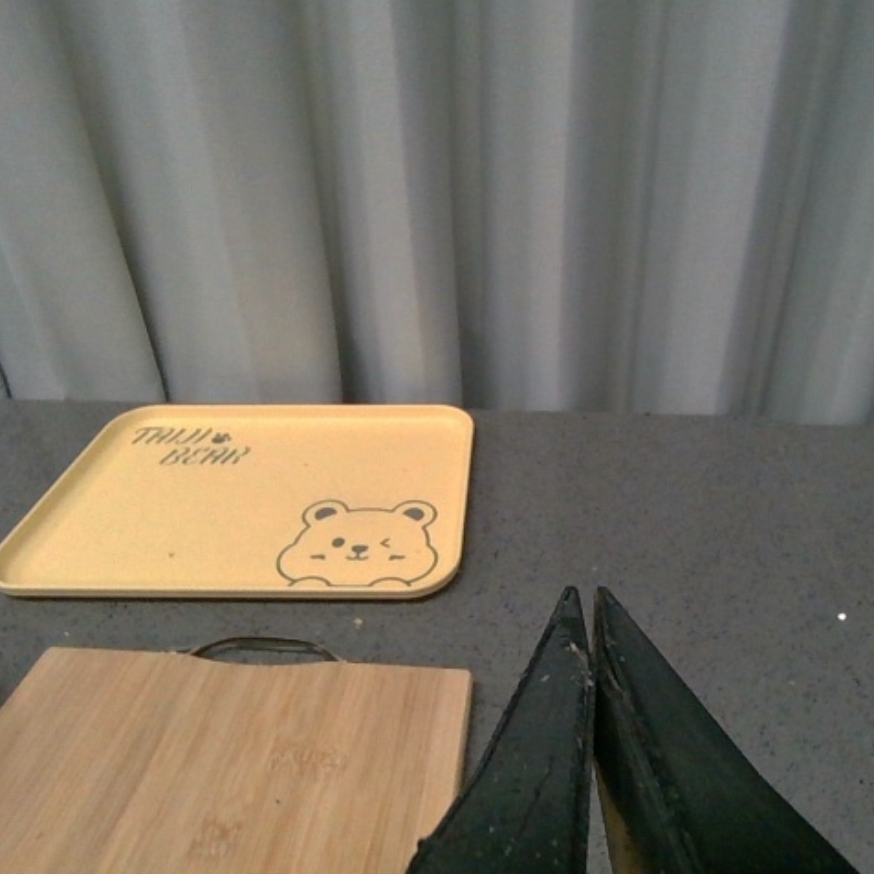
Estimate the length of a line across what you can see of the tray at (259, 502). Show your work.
Actual size ≈ 31.5 cm
Edges: (39, 502), (464, 502)
Size in the image = 464 - 39 = 425 px
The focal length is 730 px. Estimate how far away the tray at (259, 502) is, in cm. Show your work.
Depth = focal length * actual size / size in the image = 730 * 31.5 / 425 = 54.1 cm
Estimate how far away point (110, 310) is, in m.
0.626
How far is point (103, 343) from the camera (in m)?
0.643
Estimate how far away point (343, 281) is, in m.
0.636
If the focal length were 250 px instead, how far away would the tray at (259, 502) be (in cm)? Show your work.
Depth = focal length * actual size / size in the image = 250 * 31.5 / 425 = 18.5 cm
